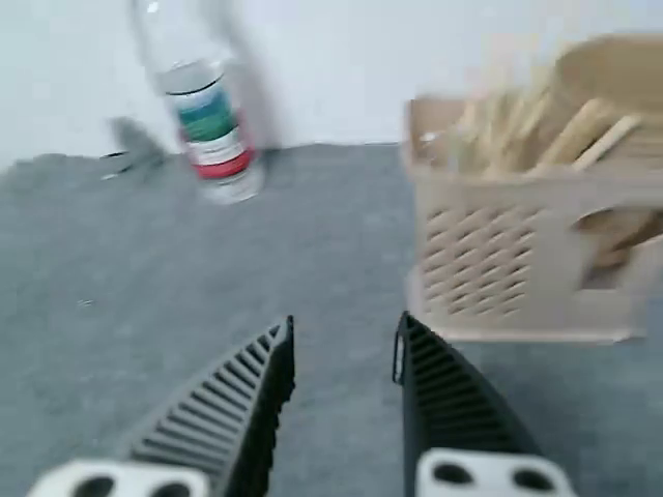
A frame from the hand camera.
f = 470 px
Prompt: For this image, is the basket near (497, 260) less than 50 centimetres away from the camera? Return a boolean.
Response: True

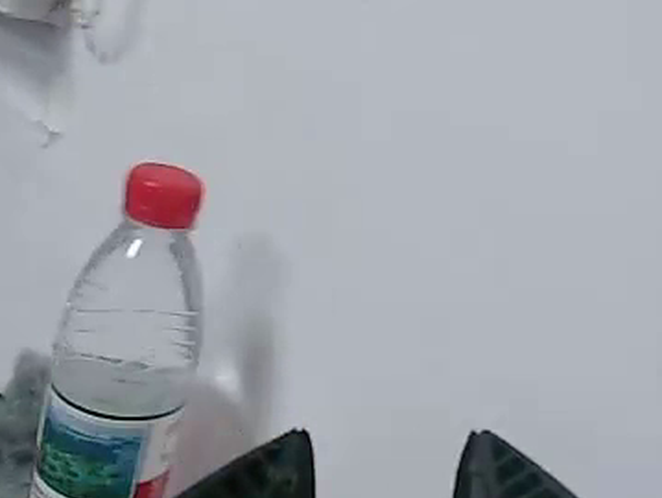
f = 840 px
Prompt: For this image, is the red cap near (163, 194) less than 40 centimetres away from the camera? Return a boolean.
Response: True

